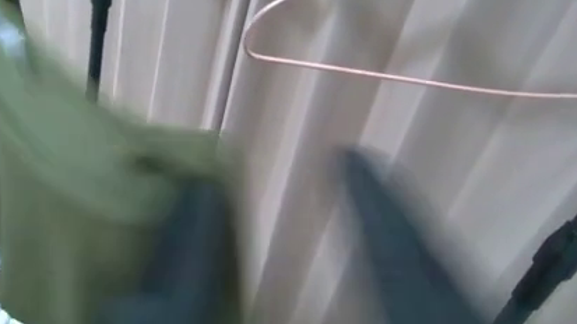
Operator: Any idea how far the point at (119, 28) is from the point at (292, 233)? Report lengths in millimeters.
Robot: about 581 mm
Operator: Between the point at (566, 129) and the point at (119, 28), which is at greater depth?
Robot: the point at (119, 28)
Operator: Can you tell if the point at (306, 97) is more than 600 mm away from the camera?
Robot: yes
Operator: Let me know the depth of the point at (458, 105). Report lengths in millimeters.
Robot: about 690 mm
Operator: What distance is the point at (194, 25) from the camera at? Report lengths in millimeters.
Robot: about 872 mm
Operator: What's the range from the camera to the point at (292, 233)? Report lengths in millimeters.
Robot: about 922 mm
